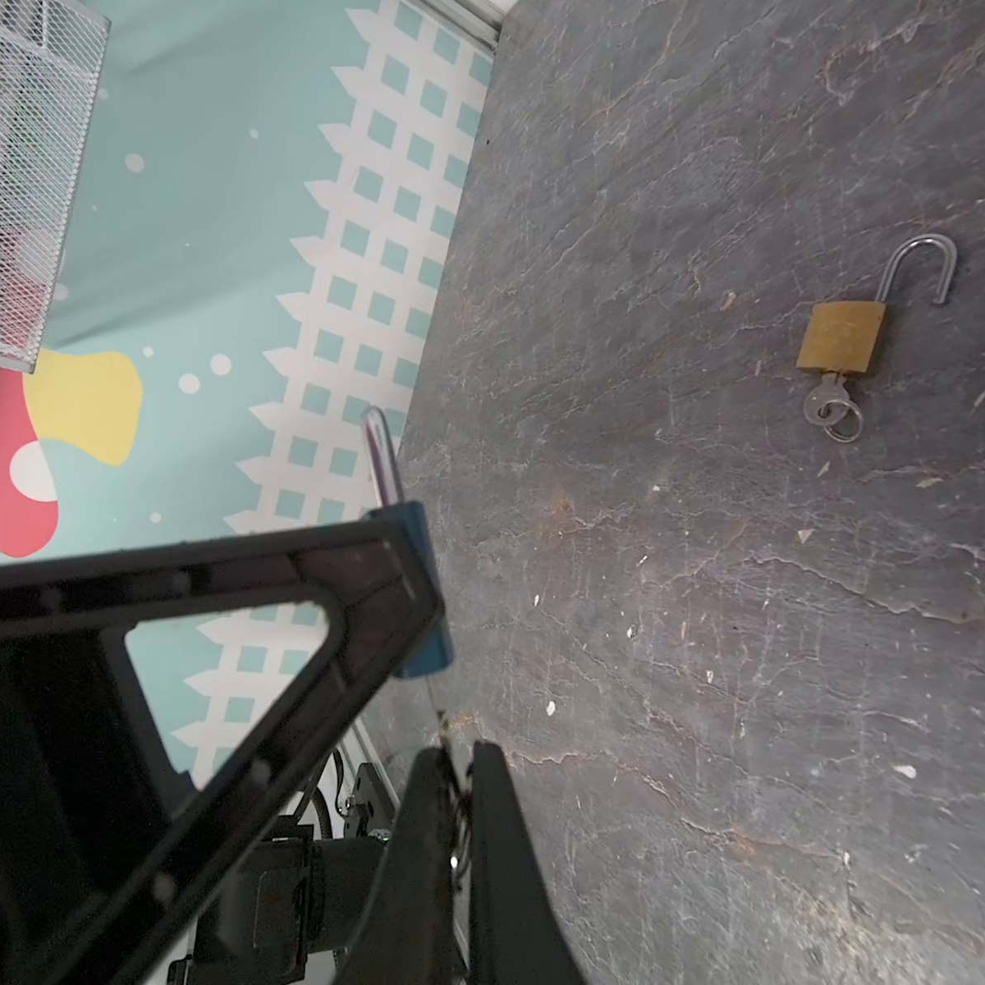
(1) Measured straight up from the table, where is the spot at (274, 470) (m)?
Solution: about 0.110m
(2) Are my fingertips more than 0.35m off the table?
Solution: no
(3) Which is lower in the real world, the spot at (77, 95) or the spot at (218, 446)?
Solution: the spot at (218, 446)
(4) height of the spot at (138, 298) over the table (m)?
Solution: about 0.277m
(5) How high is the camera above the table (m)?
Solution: about 0.216m
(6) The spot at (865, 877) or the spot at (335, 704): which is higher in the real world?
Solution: the spot at (335, 704)
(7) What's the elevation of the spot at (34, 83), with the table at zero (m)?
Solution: about 0.354m
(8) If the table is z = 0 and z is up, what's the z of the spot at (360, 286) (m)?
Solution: about 0.063m
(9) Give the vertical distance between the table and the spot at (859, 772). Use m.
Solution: about 0.000m
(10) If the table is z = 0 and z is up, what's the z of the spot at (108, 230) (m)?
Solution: about 0.315m
